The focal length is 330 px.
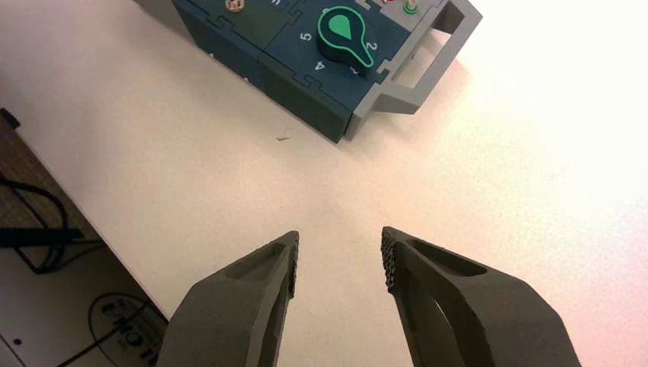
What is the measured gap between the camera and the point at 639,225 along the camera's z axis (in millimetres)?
371

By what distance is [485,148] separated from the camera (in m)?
0.38

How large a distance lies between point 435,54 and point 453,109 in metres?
0.07

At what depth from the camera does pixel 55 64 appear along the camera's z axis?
376 millimetres

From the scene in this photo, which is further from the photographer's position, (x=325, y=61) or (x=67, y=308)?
(x=67, y=308)

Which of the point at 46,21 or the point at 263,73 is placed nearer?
the point at 263,73

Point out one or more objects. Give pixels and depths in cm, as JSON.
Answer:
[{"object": "green knob", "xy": [345, 32], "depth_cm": 27.8}]

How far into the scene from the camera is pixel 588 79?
15.63 inches

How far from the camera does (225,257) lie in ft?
1.15

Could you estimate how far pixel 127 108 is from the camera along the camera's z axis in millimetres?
371

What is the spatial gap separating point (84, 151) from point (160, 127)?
0.286 feet

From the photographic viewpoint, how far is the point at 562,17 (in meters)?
0.41

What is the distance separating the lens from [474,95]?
0.39 meters

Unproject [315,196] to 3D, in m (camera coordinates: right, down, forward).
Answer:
(-0.004, 0.013, 0.363)

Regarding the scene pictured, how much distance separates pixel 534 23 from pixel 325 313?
0.44 m

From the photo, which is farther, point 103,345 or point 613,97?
point 103,345

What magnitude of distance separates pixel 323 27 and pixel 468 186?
23.5 cm

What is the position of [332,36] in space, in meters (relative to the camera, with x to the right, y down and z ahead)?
(0.012, -0.128, 0.277)
